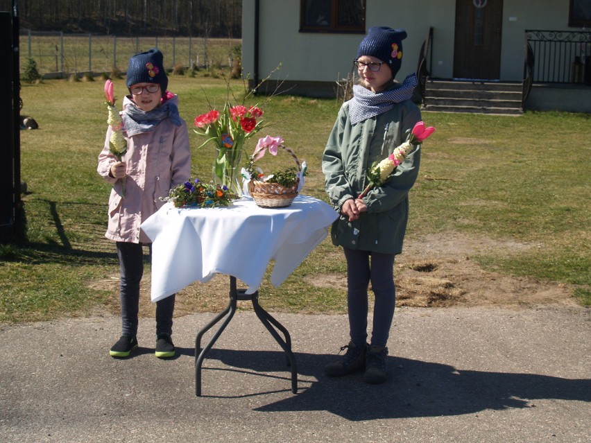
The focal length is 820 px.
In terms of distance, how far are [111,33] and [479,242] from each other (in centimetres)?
5146

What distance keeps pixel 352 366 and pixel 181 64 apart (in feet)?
105

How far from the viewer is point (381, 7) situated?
854 inches

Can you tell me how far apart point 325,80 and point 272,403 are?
18602mm

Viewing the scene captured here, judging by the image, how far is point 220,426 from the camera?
4102mm

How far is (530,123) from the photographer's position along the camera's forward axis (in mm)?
18016

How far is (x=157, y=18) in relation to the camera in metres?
58.4

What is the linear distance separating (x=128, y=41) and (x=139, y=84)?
154 ft

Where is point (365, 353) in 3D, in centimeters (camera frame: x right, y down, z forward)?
(42, 79, 486)

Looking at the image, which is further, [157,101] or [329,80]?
[329,80]

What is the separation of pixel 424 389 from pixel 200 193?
5.48 feet

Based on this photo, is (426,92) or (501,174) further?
(426,92)

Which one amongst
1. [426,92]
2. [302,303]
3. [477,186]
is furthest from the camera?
[426,92]

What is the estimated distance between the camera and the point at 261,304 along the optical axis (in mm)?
6090

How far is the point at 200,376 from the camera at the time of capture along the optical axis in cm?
447

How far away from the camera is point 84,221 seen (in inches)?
348

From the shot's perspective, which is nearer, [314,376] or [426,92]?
[314,376]

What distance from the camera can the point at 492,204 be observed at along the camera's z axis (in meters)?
10.0

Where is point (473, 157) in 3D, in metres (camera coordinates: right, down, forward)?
(3.02, -1.08, 13.86)

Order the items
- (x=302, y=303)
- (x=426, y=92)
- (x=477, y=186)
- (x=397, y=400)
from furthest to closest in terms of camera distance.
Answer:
(x=426, y=92), (x=477, y=186), (x=302, y=303), (x=397, y=400)

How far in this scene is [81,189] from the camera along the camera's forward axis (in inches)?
414

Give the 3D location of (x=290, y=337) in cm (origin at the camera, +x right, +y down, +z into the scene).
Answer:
(-3, 73, 511)

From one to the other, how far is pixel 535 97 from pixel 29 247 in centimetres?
1545
